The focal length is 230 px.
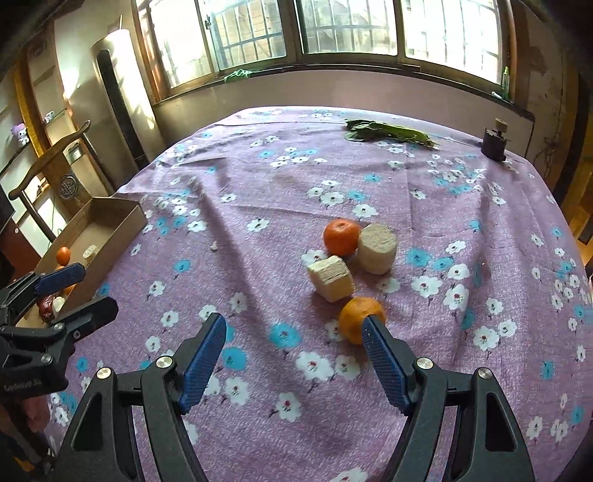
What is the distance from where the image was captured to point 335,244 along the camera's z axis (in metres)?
0.194

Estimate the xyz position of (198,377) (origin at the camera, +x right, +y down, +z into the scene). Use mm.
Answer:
(-35, 45, 71)

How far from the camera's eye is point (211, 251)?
0.233 m

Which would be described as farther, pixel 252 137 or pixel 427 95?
pixel 427 95

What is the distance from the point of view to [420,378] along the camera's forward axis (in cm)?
6.3

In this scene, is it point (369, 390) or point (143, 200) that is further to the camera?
point (143, 200)

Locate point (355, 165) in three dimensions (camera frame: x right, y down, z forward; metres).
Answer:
(0.091, -0.131, 0.304)

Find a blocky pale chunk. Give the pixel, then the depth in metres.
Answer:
(331,278), 0.160 metres

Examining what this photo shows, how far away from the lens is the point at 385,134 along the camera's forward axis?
1.211 ft

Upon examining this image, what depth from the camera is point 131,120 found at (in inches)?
47.67

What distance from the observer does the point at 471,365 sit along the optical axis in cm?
11.9

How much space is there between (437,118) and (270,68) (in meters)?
1.022

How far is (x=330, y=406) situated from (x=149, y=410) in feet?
0.381

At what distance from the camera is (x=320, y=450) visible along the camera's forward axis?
10.6cm

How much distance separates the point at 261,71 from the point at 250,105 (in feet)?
0.854

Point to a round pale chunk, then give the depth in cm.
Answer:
[377, 247], 17.1 cm

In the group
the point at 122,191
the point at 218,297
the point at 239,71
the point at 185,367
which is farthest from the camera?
the point at 239,71

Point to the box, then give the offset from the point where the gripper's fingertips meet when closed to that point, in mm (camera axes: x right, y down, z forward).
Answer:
(114, 237), offset (-243, -62, 109)

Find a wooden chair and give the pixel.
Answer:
[52,152]

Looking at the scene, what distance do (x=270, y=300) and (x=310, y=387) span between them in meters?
0.074

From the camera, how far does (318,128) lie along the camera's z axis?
432 mm
